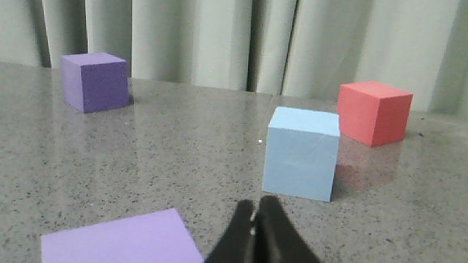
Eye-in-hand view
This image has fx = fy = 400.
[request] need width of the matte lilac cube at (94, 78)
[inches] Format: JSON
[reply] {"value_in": 3.2}
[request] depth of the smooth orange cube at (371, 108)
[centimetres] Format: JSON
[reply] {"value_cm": 45.8}
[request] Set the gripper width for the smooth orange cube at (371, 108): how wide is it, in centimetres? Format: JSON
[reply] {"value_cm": 8.4}
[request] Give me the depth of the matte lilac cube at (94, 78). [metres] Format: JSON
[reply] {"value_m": 0.488}
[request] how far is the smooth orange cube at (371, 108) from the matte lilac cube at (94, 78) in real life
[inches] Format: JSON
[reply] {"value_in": 13.1}
